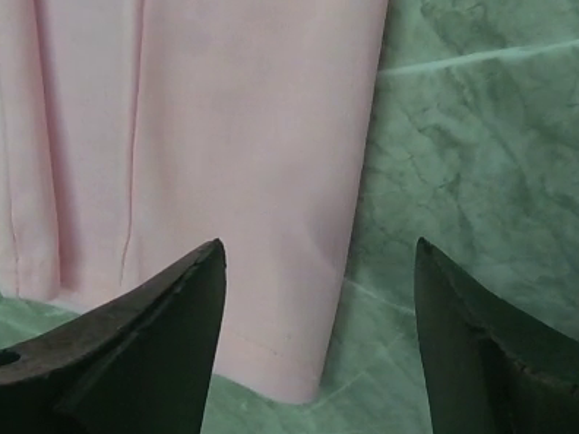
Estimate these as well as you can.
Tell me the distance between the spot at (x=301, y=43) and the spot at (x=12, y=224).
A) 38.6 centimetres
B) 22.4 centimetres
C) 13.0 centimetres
C)
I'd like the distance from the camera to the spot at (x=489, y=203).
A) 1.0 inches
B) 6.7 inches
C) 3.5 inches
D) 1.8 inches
B)
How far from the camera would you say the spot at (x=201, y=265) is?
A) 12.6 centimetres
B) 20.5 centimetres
A)
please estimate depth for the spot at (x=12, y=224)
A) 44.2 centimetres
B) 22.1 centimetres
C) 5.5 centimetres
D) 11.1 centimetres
B)
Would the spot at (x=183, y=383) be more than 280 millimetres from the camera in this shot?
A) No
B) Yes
A)
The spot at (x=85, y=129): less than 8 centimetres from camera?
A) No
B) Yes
A)
